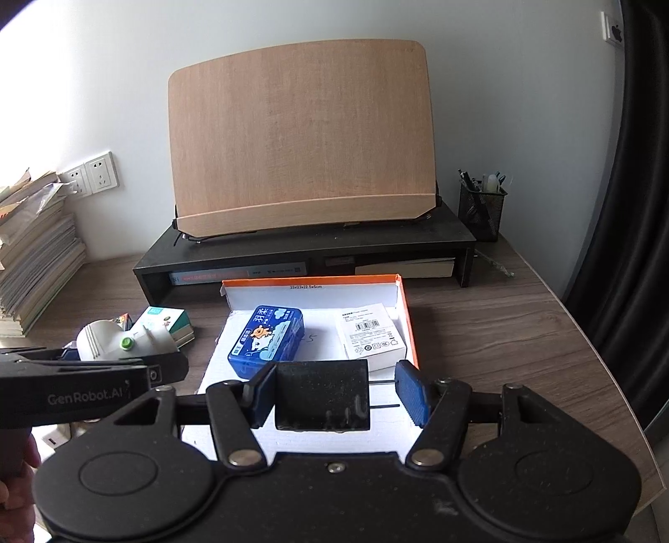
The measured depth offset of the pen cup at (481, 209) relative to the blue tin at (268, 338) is 171 mm.
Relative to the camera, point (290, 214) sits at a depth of 412 mm.
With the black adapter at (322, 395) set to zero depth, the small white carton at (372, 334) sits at 198 mm.
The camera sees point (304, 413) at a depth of 120 mm.
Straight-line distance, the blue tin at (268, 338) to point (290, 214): 182 mm.
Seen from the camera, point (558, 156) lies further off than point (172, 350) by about 323 mm.
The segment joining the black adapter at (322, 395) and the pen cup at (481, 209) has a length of 486 mm.
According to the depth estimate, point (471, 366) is 309 mm from the camera.
